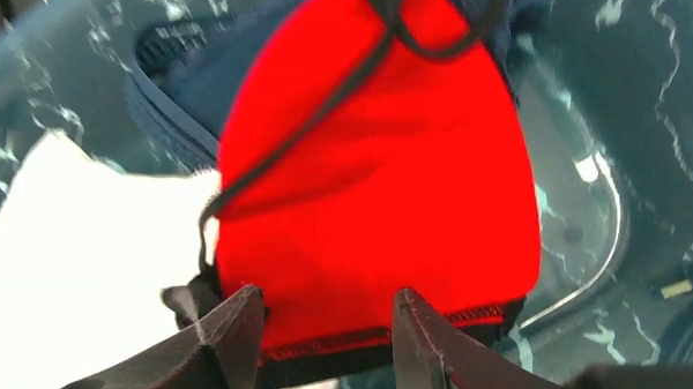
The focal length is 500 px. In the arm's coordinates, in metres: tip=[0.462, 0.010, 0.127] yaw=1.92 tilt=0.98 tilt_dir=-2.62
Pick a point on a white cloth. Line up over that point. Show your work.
White cloth: at (52, 311)
Spot straight below the gripper: (354, 293)
Error right in the image ≈ -0.127 m
Error up in the image ≈ -0.008 m
Image right, in the arm's axes = (cos(yaw), sin(yaw)) = (cos(1.92), sin(1.92)) = (-0.342, 0.940)
Image up, in the arm's axes = (-sin(yaw), cos(yaw)) = (-0.940, -0.342)
Move = error right × image right + error up × image up = -0.127 × (-0.342, 0.940) + (-0.008) × (-0.940, -0.342) = (0.051, -0.117) m
New position = tip + move = (0.462, 0.010) + (0.051, -0.117) = (0.513, -0.107) m
Distance to move = √(0.051² + (-0.117)²) = 0.128 m
Already lined up (within 0.02 m)? 0.128 ≥ 0.02, so no
